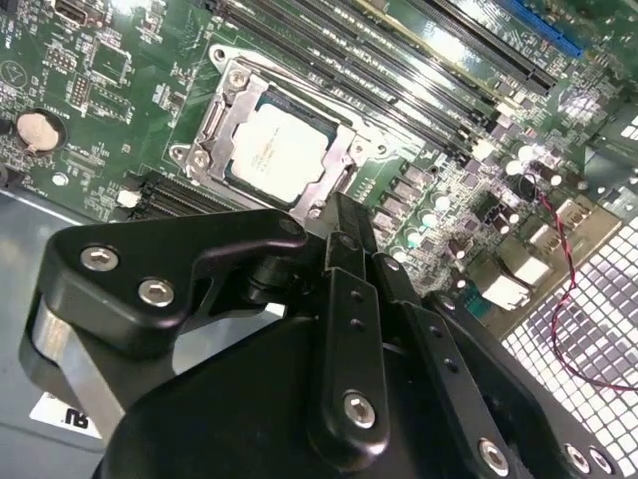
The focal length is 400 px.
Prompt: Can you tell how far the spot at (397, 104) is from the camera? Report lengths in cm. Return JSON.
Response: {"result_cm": 20.2}

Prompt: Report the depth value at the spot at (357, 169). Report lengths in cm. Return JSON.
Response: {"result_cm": 21.4}

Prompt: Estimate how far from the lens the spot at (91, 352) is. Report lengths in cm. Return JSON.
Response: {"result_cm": 6.8}

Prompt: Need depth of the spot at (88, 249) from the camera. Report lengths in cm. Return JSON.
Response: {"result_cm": 7.3}

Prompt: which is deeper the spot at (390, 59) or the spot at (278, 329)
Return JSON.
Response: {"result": "spot at (390, 59)"}

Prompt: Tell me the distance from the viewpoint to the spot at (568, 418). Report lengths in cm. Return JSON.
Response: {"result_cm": 9.1}

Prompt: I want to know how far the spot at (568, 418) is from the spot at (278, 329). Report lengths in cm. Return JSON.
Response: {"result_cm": 7.0}

